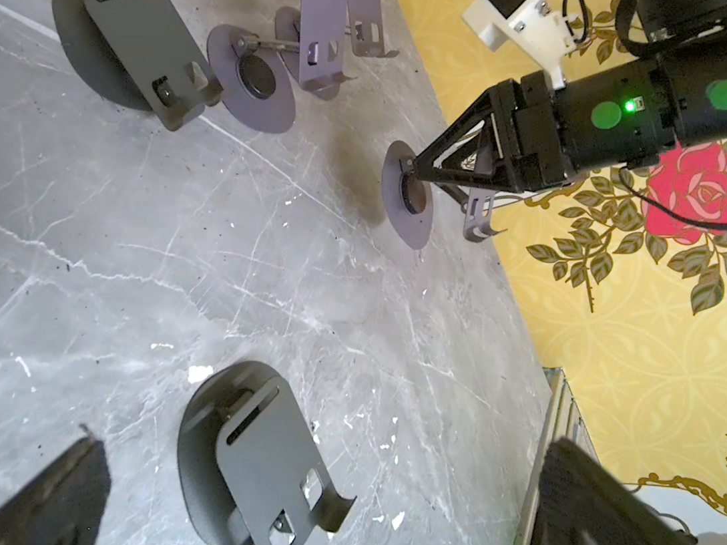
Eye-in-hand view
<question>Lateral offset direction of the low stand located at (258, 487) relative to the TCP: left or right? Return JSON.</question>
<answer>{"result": "left"}</answer>
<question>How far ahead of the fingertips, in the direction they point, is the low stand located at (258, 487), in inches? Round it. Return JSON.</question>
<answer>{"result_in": 3}</answer>
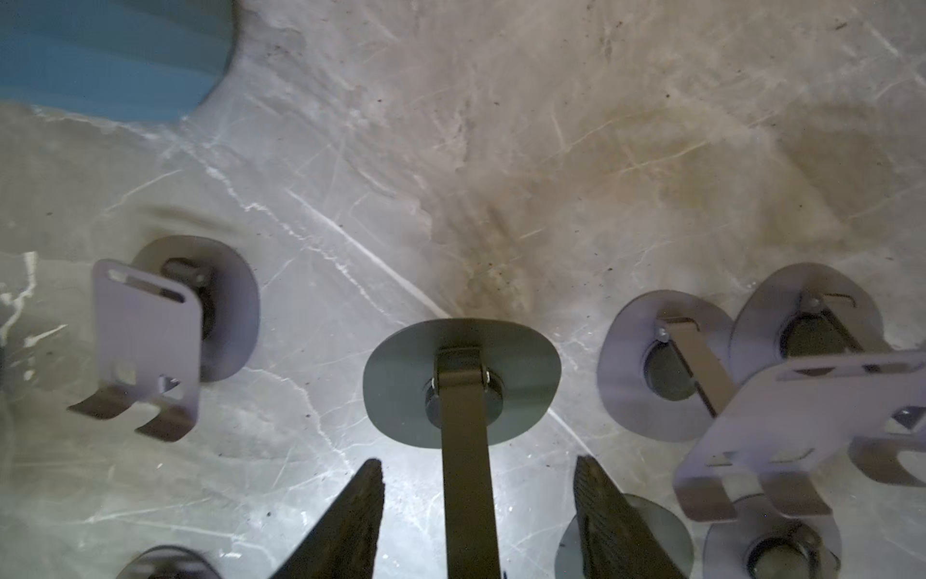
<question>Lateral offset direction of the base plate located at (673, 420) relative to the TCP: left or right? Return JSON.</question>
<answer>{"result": "right"}</answer>
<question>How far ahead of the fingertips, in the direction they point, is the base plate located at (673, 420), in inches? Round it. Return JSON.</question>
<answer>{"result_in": 3}</answer>
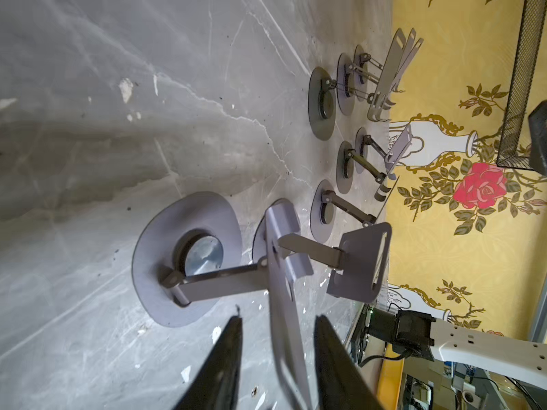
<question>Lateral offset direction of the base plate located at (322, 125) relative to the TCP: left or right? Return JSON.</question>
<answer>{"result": "right"}</answer>
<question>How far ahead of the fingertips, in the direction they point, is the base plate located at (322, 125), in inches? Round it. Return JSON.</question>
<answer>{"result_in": 10}</answer>
